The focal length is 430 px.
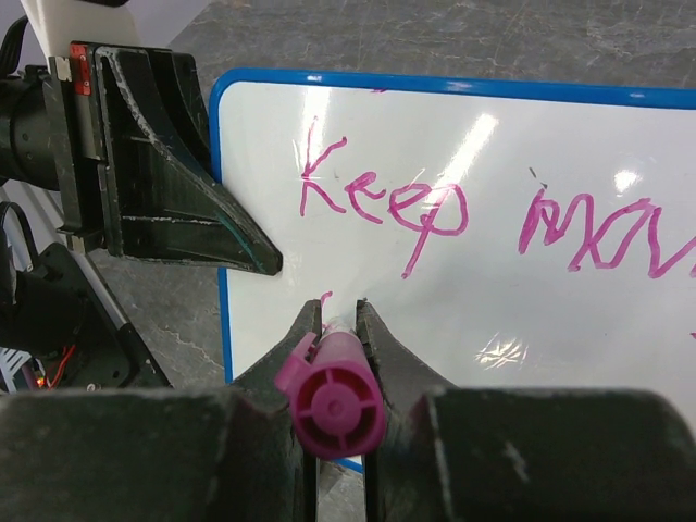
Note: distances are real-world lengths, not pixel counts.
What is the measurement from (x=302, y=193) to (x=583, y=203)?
0.393ft

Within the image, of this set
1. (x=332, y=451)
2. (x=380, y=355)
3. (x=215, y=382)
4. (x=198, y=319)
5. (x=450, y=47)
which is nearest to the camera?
(x=332, y=451)

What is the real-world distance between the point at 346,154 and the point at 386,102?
0.029 meters

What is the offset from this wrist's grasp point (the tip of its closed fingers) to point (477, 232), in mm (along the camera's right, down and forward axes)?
(57, -30, 26)

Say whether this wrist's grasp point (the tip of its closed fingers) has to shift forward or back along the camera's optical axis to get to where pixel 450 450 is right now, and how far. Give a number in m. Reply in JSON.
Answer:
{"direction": "back", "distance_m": 0.114}

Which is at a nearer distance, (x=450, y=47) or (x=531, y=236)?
(x=531, y=236)

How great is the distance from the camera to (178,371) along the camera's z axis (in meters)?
0.343

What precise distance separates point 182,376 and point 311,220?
20.9cm

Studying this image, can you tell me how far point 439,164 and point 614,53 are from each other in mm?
254

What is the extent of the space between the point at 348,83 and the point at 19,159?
0.573ft

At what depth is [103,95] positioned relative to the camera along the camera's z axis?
7.34 inches

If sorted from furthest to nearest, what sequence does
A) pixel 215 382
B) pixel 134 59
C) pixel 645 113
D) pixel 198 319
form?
1. pixel 198 319
2. pixel 215 382
3. pixel 134 59
4. pixel 645 113

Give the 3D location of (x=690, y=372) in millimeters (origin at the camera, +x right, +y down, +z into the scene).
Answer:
(127, 41, 156)

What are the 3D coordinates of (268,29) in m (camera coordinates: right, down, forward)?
(-0.089, -0.263, 0.478)

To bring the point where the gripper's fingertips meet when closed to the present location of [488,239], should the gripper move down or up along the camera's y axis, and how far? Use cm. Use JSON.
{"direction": "up", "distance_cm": 2.7}

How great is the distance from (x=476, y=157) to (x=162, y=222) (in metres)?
0.155

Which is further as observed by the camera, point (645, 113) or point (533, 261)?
point (533, 261)

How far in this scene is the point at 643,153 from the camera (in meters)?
0.143

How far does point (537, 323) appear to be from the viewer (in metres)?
0.175

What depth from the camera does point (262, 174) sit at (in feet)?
0.694

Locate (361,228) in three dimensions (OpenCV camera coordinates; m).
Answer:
(0.007, -0.015, 0.198)

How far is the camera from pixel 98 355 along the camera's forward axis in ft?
1.192

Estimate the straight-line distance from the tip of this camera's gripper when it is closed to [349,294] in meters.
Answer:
0.062

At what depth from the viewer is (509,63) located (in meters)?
0.351

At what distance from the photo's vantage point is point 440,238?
18.3cm

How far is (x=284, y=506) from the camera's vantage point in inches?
2.64

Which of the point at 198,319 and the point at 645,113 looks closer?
the point at 645,113
